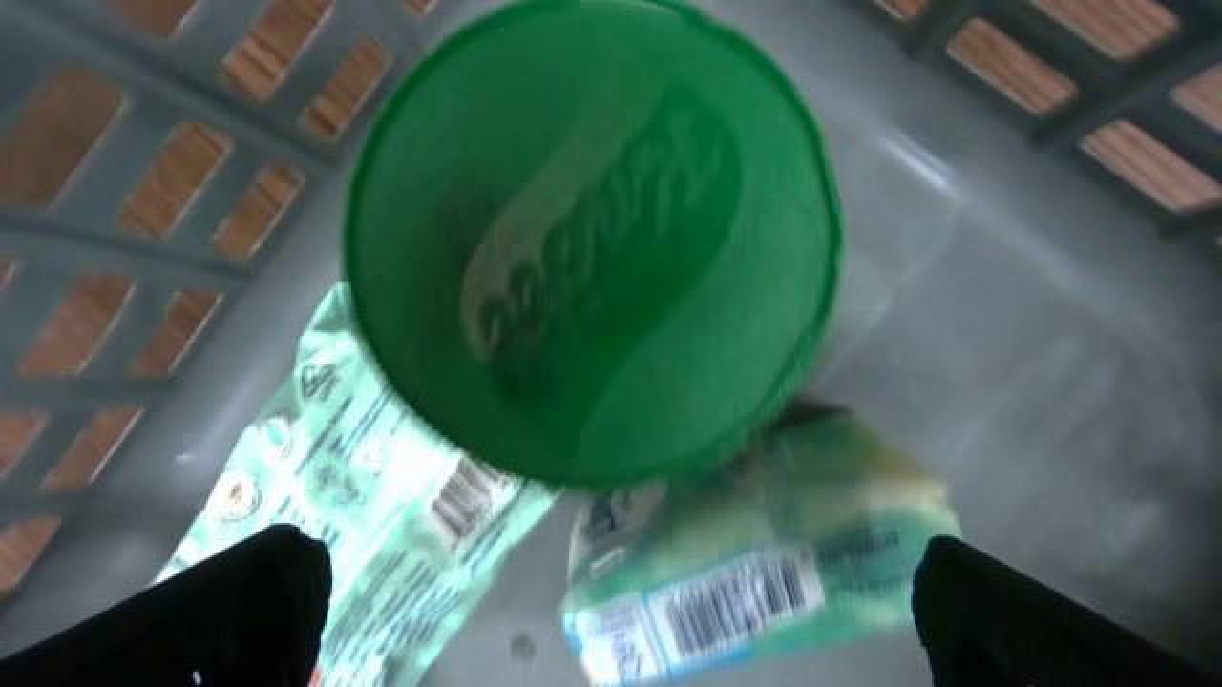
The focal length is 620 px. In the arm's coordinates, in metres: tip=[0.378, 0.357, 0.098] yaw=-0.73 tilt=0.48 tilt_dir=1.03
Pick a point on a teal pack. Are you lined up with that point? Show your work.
Teal pack: at (749, 563)
Where the gripper would land: (622, 517)
Gap right in the picture ≈ 0.024 m
Gap up in the picture ≈ -0.006 m
Picture right, in the arm's axes = (cos(yaw), sin(yaw)) = (cos(-0.73), sin(-0.73)) = (0.745, -0.667)
Picture up, in the arm's axes = (-sin(yaw), cos(yaw)) = (0.667, 0.745)
Move = gap right * picture right + gap up * picture up = 0.024 * (0.745, -0.667) + (-0.006) * (0.667, 0.745) = (0.014, -0.020) m
Goal = tip + move = (0.378, 0.357) + (0.014, -0.020) = (0.392, 0.337) m
Distance to move = sqrt(0.014^2 + (-0.020)^2) = 0.024 m
Lined up (within 0.02 m)? 0.024 >= 0.02, so no
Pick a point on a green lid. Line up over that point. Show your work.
Green lid: at (592, 239)
Where the gripper would land: (622, 517)
Gap right in the picture ≈ 0.000 m
Gap up in the picture ≈ 0.047 m
Picture right, in the arm's axes = (cos(yaw), sin(yaw)) = (cos(-0.73), sin(-0.73)) = (0.745, -0.667)
Picture up, in the arm's axes = (-sin(yaw), cos(yaw)) = (0.667, 0.745)
Move = gap right * picture right + gap up * picture up = 0.000 * (0.745, -0.667) + 0.047 * (0.667, 0.745) = (0.031, 0.035) m
Goal = tip + move = (0.378, 0.357) + (0.031, 0.035) = (0.409, 0.392) m
Distance to move = sqrt(0.031^2 + 0.035^2) = 0.047 m
Lined up before the move (within 0.02 m)? 0.047 >= 0.02, so no
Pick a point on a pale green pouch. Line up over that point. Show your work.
Pale green pouch: at (340, 468)
Where the gripper would land: (622, 517)
Gap right in the picture ≈ -0.068 m
Gap up in the picture ≈ 0.005 m
Picture right, in the arm's axes = (cos(yaw), sin(yaw)) = (cos(-0.73), sin(-0.73)) = (0.745, -0.667)
Picture up, in the arm's axes = (-sin(yaw), cos(yaw)) = (0.667, 0.745)
Move = gap right * picture right + gap up * picture up = -0.068 * (0.745, -0.667) + 0.005 * (0.667, 0.745) = (-0.047, 0.049) m
Goal = tip + move = (0.378, 0.357) + (-0.047, 0.049) = (0.331, 0.406) m
Distance to move = sqrt((-0.047)^2 + 0.049^2) = 0.068 m
Lined up before the move (within 0.02 m)? 0.068 >= 0.02, so no
